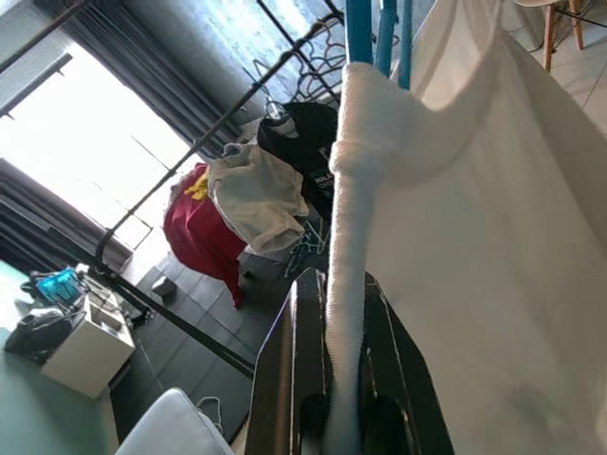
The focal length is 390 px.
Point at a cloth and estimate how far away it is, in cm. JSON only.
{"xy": [256, 189], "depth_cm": 104.8}
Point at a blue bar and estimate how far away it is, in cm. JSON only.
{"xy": [358, 49], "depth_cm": 8.7}
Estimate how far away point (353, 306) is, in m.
0.074
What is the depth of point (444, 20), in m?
0.232
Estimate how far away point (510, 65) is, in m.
0.255
